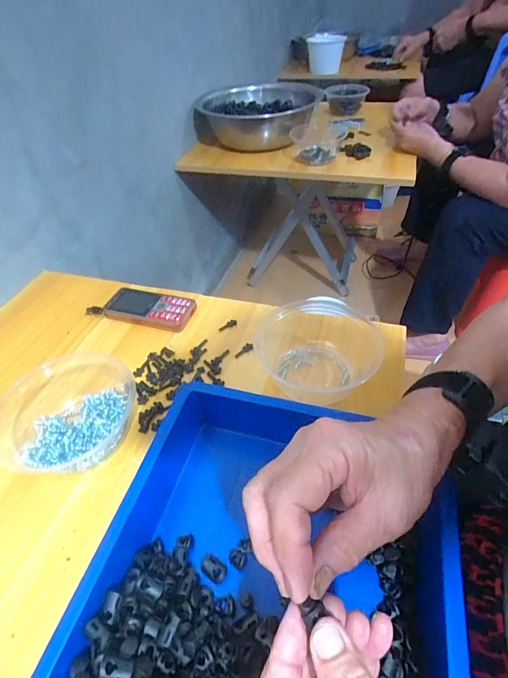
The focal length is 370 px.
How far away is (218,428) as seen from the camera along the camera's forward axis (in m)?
0.39

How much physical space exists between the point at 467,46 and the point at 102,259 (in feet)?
5.07

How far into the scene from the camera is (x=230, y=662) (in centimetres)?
24.0

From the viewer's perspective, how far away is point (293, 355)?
45.4cm

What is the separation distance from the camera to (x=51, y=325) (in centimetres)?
54.2

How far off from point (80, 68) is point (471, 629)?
91.0 cm

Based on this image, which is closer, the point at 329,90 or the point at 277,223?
the point at 329,90

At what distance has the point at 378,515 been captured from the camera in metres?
0.20

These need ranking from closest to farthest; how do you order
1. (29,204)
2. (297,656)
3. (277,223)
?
(297,656), (29,204), (277,223)

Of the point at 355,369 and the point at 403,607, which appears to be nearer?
the point at 403,607

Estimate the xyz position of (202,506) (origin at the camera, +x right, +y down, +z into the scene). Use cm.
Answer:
(-4.8, 15.6, 34.2)

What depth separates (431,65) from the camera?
1.39 metres

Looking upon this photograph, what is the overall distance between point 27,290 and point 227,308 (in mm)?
340

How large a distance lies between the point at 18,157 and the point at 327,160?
670mm

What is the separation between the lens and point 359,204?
4.997ft

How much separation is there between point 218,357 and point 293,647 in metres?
0.32

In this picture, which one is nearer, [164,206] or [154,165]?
[154,165]

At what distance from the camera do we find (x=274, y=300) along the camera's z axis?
152.4 cm

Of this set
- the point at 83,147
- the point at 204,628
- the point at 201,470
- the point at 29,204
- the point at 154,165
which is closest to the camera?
the point at 204,628

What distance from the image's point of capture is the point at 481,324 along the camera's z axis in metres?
0.32

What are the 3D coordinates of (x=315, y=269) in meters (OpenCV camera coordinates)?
(0.261, -0.295, 1.555)

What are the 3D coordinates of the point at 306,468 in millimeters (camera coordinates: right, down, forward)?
(28, 70, 198)

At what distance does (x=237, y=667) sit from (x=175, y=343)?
343 millimetres
